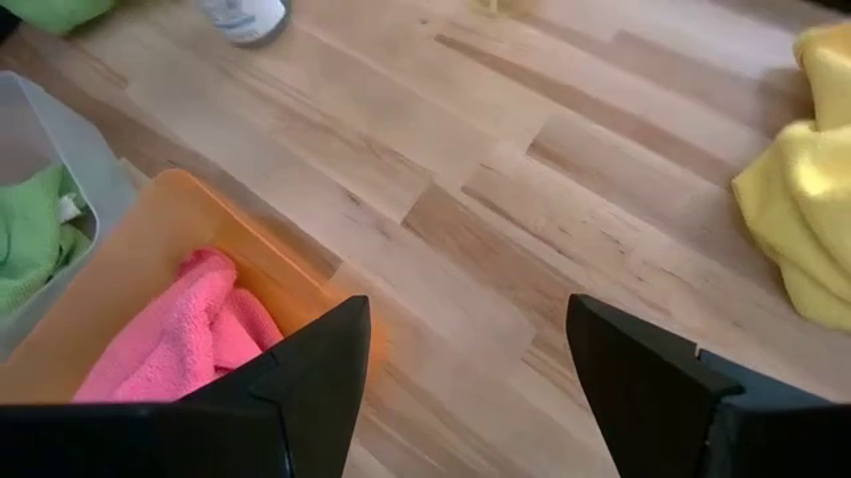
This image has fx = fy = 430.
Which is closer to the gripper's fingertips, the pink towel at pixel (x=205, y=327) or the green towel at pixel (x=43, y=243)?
the pink towel

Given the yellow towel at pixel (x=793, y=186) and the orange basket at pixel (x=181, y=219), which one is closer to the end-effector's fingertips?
the yellow towel

